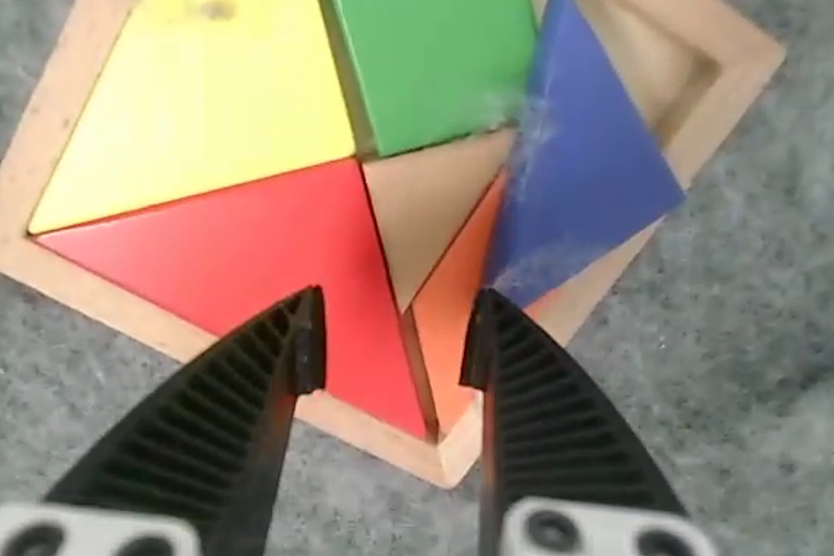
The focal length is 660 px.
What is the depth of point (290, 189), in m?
0.131
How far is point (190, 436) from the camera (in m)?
0.089
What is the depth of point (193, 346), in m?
0.141
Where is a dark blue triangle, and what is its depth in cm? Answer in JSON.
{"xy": [578, 168], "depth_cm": 12.6}
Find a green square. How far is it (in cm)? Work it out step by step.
Position in the image: (432, 37)
Edge pixels: (356, 67), (532, 14)
Size in pixels = √((532 − 356)² + (67 − 14)²) = 184 px
Real size ≈ 3.4 cm
Depth = focal length × real size ÷ size in pixels = 660 × 3.4 ÷ 184 = 12.2 cm
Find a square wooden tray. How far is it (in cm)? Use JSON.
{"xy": [60, 75], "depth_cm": 12.4}
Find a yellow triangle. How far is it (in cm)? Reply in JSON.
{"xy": [221, 75], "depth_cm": 12.4}
